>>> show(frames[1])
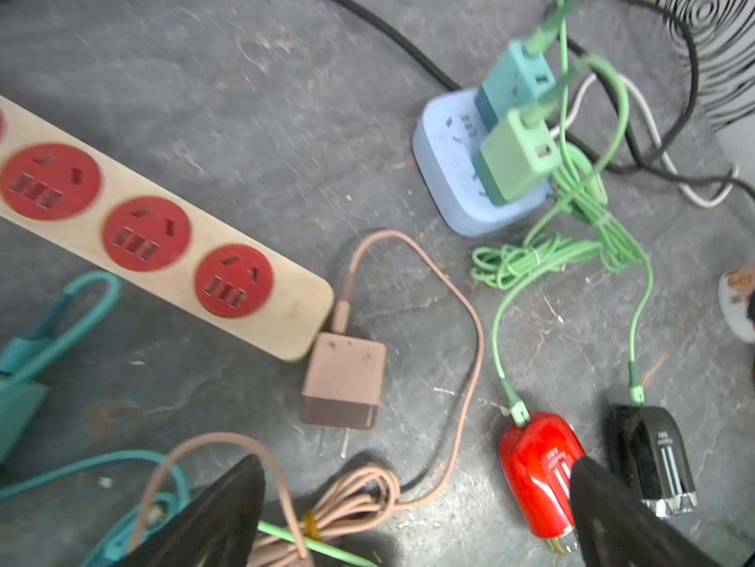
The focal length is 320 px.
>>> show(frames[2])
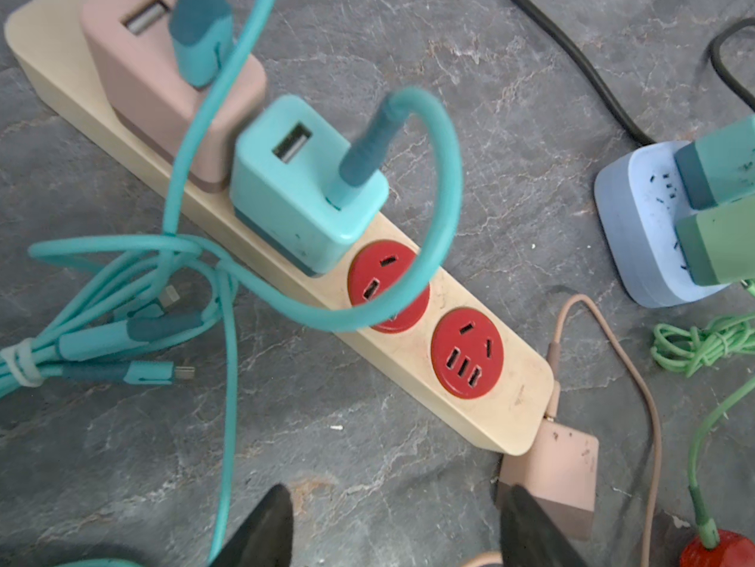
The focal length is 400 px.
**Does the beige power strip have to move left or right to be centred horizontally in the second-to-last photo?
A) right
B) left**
A)

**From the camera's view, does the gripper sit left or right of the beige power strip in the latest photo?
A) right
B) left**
B)

